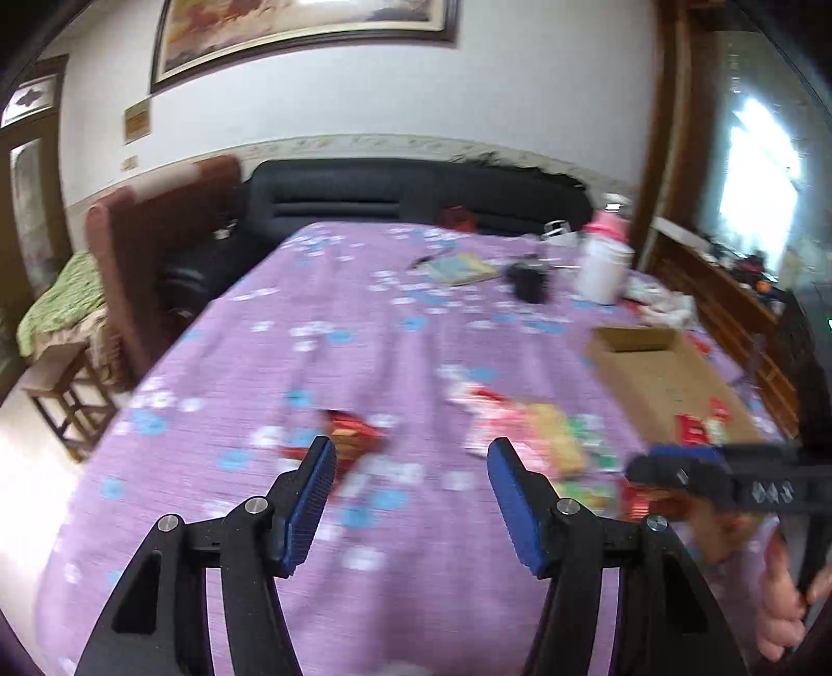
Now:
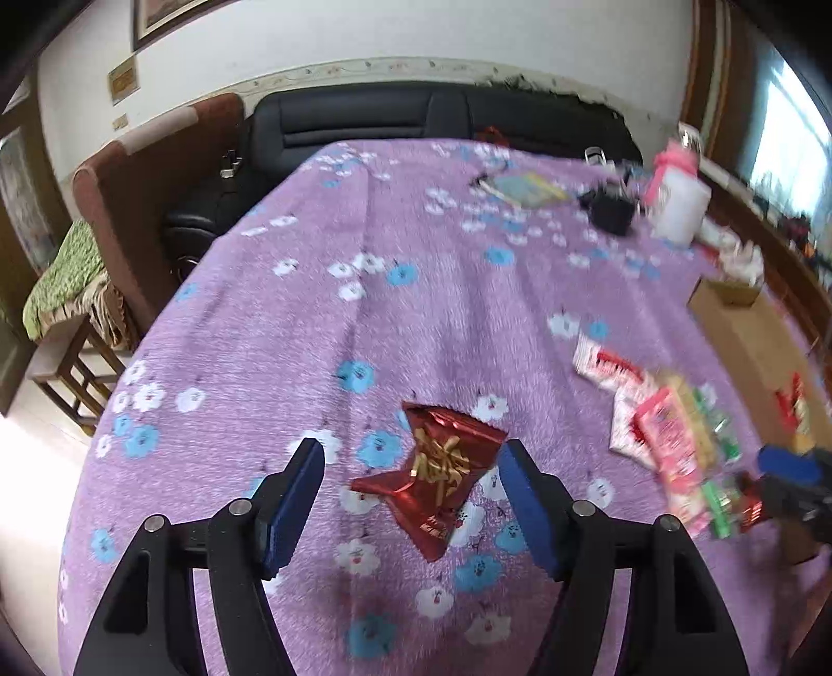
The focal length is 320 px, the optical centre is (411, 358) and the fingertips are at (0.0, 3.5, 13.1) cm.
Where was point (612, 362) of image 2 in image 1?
[483, 395]
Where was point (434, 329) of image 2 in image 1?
[356, 372]
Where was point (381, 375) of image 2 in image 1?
[317, 398]
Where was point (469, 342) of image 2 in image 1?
[377, 382]
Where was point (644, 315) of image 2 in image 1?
[534, 362]
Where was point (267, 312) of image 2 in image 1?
[246, 354]
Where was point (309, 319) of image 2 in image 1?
[274, 362]
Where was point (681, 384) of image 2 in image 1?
[551, 410]
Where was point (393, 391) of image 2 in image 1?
[322, 407]
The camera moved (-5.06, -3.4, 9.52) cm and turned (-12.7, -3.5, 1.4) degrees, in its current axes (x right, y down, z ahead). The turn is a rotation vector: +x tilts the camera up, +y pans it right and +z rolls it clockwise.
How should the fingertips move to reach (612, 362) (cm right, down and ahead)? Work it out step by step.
Match in image 1: (483, 395)
Lens distortion: too large to triangulate
Depth by eye ≈ 17.9 cm
Right of the camera ≈ 13.2 cm
Down from the camera ≈ 0.2 cm
From the fingertips = (right, down, depth) - fingertips = (13.2, 0.2, 17.9) - (0.0, 3.5, 13.1) = (13.2, -3.3, 4.8) cm
Between the fingers? no
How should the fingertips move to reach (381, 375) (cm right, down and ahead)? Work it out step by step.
Match in image 1: (317, 398)
Lens distortion: small
Corrected for the turn = (317, 398) rotated by (12.7, 3.5, -1.4) degrees = (338, 329)
Disparity in y = 329 - 375 = -46 px
Pixels from centre = 329 - 358 = -29 px
Depth = (focal length × move down - pixels from centre × move ahead) / disparity = (320 × (-3.4) - (-29) × 9.52) / (-46) = (-1088 - (-276.08)) / (-46) = -811.92 / (-46) = 17.7 cm
Right of the camera = (x - centre x) × depth / focal length = (381 - 411) × 17.7 / 320 = -1.7 cm
Down from the camera = (y - centre y) × depth / focal length = (375 - 358) × 17.7 / 320 = 0.9 cm
From the fingertips = (right, down, depth) - fingertips = (-1.7, 0.9, 17.7) - (0.0, 3.5, 13.1) = (-1.7, -2.6, 4.6) cm
Between the fingers? no
